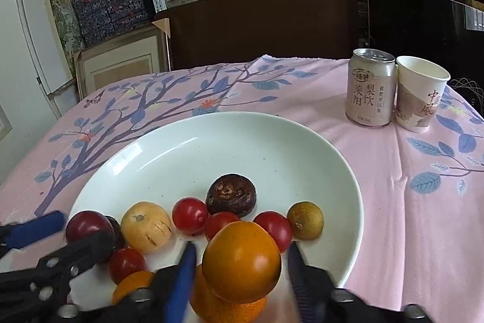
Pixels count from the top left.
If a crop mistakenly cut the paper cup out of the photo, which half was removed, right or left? right
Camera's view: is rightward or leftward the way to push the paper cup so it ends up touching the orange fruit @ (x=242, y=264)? leftward
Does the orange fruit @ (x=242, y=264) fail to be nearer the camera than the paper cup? no
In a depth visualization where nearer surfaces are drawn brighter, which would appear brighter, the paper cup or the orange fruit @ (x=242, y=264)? the orange fruit
